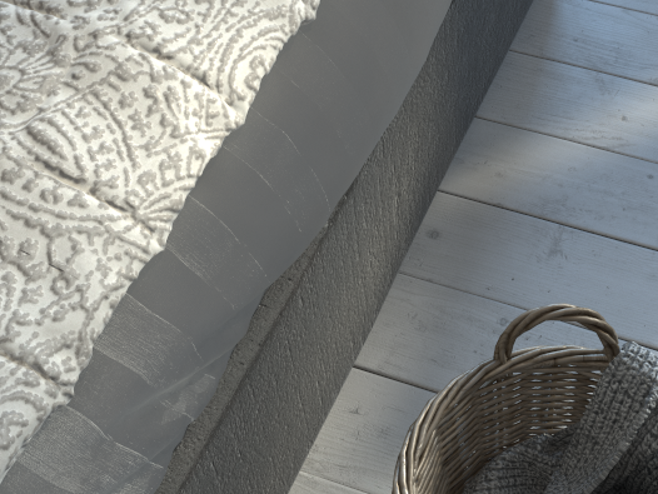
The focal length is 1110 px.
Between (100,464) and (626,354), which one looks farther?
(626,354)

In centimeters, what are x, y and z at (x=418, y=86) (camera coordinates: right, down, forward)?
(11, -19, 132)

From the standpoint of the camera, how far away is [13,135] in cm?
86

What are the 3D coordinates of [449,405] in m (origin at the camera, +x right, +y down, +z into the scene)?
(0.11, 0.15, 1.03)

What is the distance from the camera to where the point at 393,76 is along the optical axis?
3.66 feet

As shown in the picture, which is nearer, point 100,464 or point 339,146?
point 100,464

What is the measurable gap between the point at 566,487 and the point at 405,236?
469 mm

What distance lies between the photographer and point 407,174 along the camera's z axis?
137cm

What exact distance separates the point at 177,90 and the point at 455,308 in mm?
643

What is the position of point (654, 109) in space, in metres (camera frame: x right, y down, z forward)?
(0.49, -0.21, 1.64)

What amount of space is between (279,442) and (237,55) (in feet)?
1.44

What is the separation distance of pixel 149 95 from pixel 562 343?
0.70m

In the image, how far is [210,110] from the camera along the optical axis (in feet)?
3.02

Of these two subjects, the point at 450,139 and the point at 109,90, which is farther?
the point at 450,139

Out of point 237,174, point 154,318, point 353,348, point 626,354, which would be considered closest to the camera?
point 154,318

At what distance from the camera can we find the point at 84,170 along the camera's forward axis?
33.6 inches

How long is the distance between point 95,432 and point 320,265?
38cm

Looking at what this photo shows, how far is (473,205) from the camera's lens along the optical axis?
1.56 m

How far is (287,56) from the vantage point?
1016 millimetres

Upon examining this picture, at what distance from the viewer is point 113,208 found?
85 cm

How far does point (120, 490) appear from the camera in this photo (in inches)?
34.7

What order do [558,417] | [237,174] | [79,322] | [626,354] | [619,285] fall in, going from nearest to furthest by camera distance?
[79,322] → [237,174] → [626,354] → [558,417] → [619,285]

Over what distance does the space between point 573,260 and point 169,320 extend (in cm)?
75
